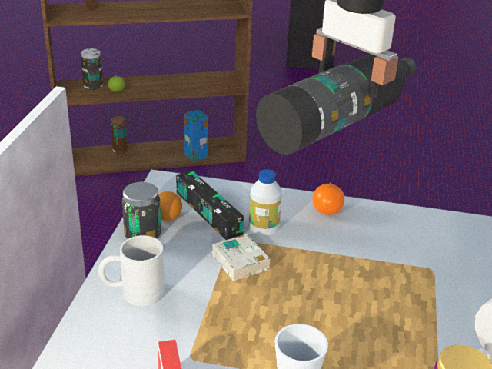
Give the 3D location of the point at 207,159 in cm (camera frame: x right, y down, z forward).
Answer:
(-15.9, -10.3, 296.6)

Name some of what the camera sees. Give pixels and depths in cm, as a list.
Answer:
- box (210, 205): 136.0 cm
- jar (141, 211): 128.1 cm

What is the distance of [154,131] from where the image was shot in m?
3.172

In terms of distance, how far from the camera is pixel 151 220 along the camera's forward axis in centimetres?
130.0

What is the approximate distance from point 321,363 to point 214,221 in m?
0.434

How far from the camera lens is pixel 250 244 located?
129.5cm

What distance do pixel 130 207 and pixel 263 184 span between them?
24.3 centimetres

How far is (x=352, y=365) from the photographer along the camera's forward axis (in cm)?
109.3

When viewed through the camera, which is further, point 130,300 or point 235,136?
point 235,136

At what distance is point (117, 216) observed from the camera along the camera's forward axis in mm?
2626

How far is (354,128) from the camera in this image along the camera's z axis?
3.266 metres

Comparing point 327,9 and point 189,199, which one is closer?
point 327,9

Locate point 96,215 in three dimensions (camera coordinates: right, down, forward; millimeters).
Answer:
(-543, 113, 2625)

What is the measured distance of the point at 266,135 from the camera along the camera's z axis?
1.028m

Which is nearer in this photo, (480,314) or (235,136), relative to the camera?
(480,314)

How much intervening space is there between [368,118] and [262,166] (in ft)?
2.227

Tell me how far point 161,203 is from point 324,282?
1.118ft

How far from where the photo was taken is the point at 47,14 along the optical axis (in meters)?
2.570
